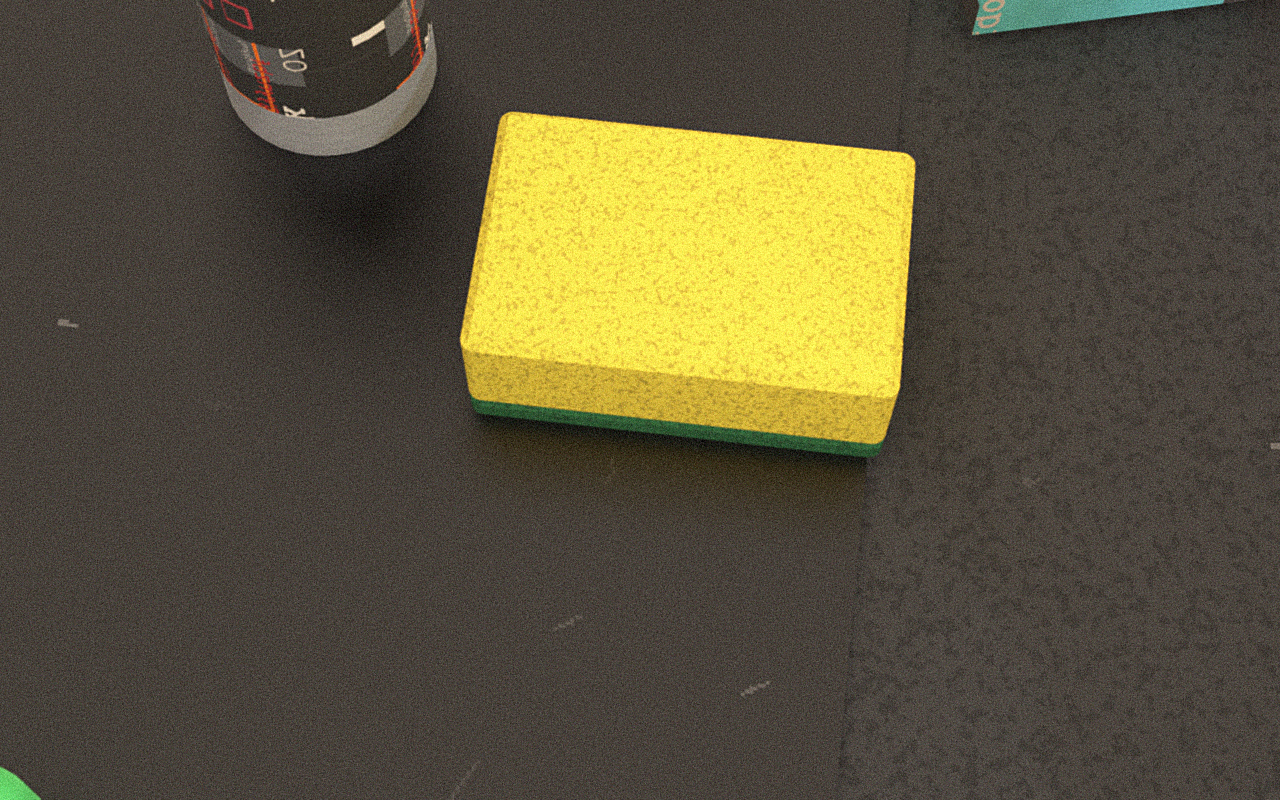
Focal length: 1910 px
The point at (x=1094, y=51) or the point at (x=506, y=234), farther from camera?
The point at (x=1094, y=51)

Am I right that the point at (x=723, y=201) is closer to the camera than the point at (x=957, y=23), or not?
Yes

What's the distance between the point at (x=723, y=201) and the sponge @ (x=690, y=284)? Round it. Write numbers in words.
Two centimetres

